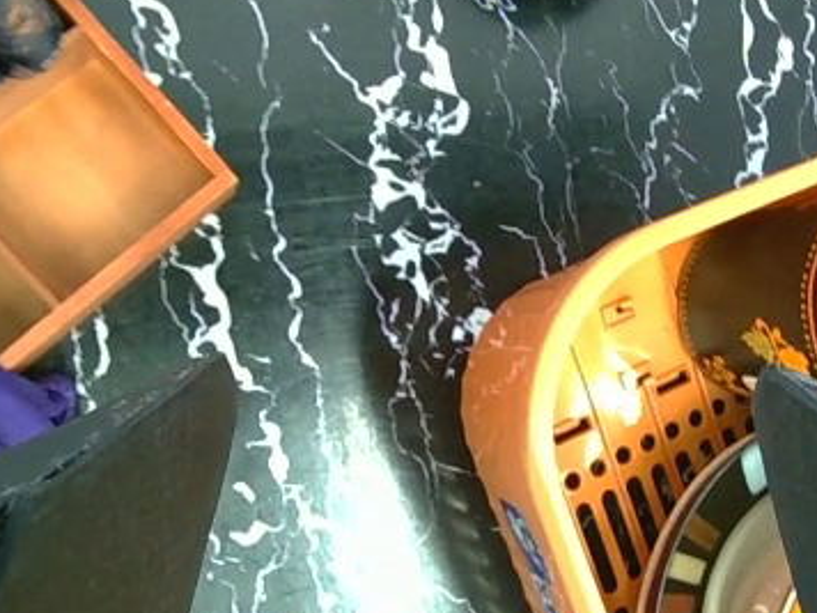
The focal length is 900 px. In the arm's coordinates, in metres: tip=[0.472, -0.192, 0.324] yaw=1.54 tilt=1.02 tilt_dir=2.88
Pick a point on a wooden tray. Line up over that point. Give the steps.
Wooden tray: at (14, 210)
Spot straight below the gripper: (283, 373)
Gap right in the picture ~ -0.121 m
Gap up in the picture ~ 0.071 m
Picture right, in the arm's axes = (cos(yaw), sin(yaw)) = (cos(1.54), sin(1.54)) = (0.031, 1.000)
Picture up, in the arm's axes = (-sin(yaw), cos(yaw)) = (-1.000, 0.031)
Move = gap right * picture right + gap up * picture up = -0.121 * (0.031, 1.000) + 0.071 * (-1.000, 0.031) = (-0.075, -0.119) m
Target = tip + move = (0.472, -0.192) + (-0.075, -0.119) = (0.397, -0.311) m
Distance to move = sqrt((-0.075)**2 + (-0.119)**2) = 0.141 m
Lined up before moving (within 0.02 m)? 0.141 >= 0.02, so no
